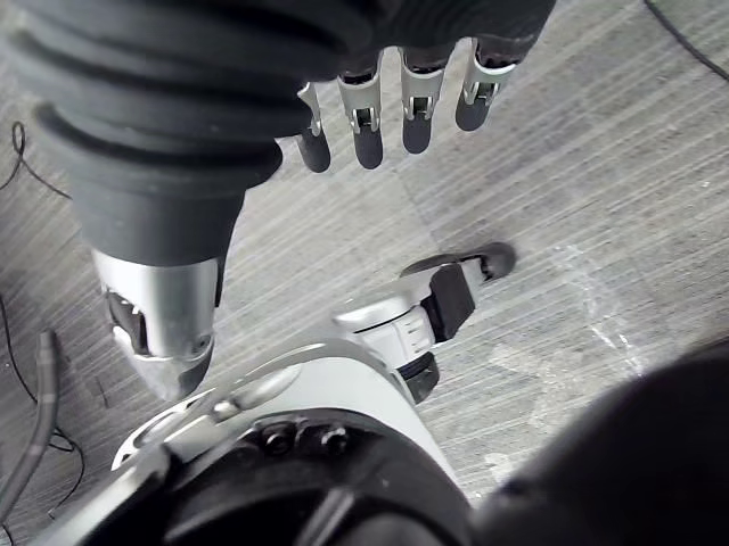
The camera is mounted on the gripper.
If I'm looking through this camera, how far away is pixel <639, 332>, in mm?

537 mm.

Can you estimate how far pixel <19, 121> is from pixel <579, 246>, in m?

1.282 m.

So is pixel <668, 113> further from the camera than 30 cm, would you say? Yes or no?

Yes.

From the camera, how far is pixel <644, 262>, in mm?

517 mm.

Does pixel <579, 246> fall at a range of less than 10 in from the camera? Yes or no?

No.

